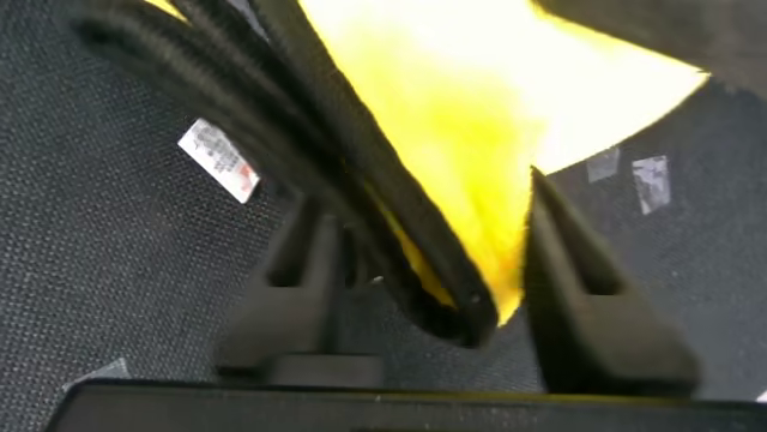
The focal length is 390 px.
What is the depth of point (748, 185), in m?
0.203
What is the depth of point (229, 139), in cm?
10.8
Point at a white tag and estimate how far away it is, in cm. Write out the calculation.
Pixel: (218, 156)
Opposite edges: (188, 128), (254, 189)
Span in the image = sqrt((254 - 188)^2 + (189 - 128)^2) = 90 px
True span: about 2.4 cm
Distance = focal length * true span / span in the image = 390 * 2.4 / 90 = 10.4 cm
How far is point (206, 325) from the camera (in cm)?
11.9
